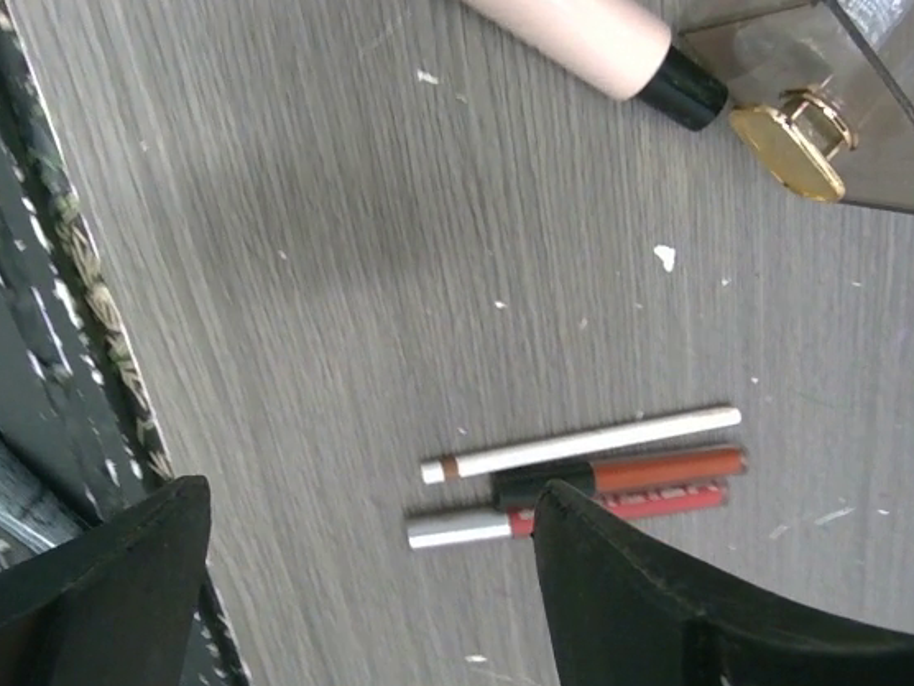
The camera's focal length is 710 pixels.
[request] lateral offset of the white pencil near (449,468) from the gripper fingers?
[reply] 1.1 inches to the right.
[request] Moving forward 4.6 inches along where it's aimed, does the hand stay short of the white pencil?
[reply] No.
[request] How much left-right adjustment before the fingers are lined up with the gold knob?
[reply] 4.6 inches to the right.
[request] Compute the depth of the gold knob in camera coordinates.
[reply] 7.5 inches.
